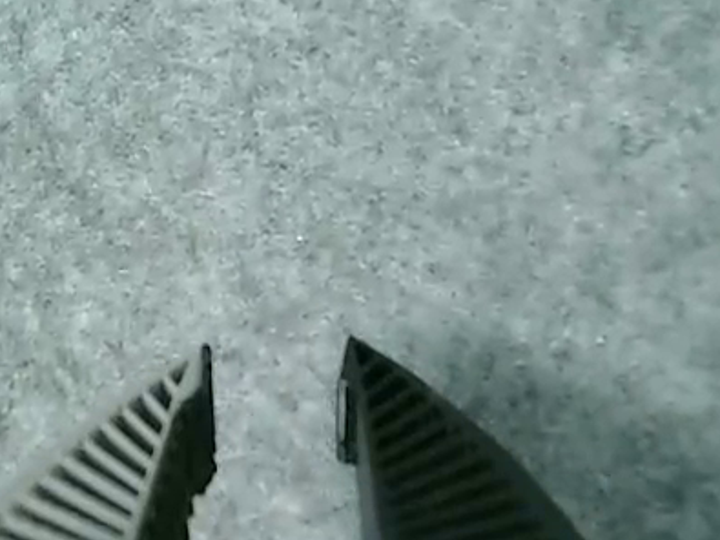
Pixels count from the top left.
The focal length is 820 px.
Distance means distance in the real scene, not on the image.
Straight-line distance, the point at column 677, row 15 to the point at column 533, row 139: 3 cm.
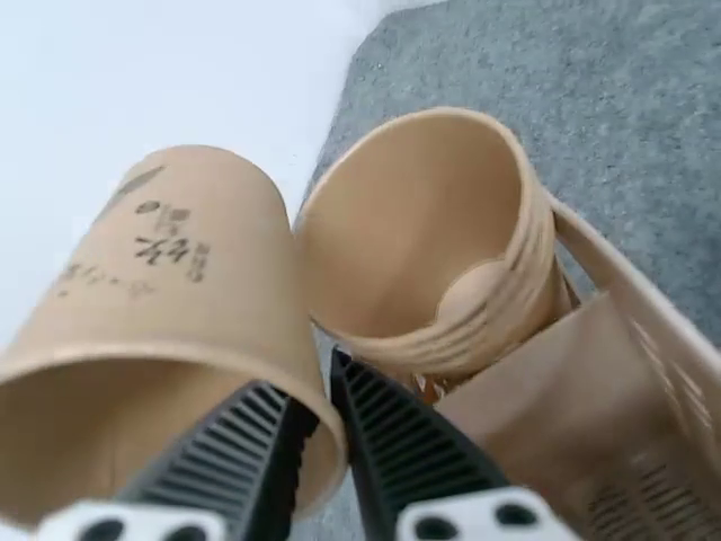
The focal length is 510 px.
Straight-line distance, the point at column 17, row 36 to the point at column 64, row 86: 4 cm.
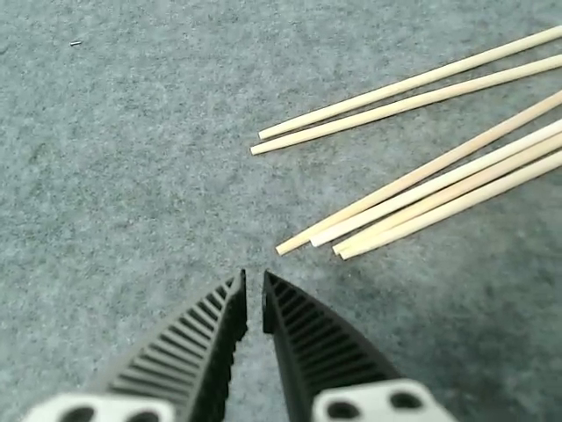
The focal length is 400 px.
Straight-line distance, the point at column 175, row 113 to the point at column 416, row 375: 18 cm.
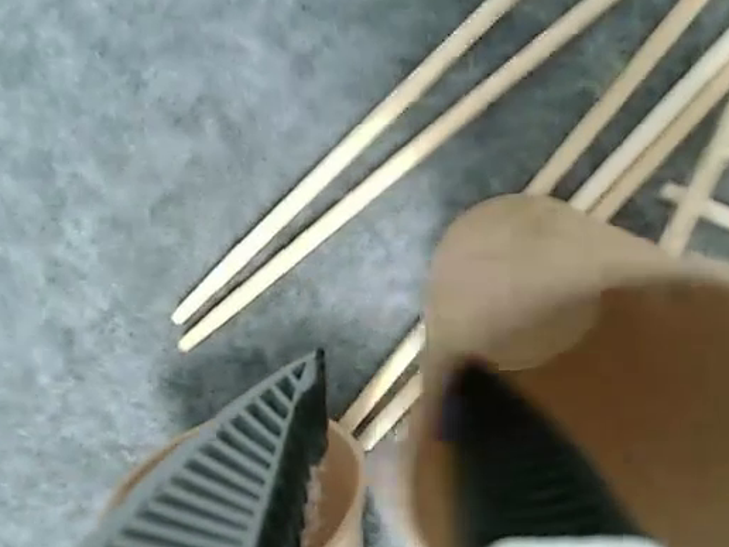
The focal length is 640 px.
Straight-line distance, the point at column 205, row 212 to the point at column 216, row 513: 12 cm.
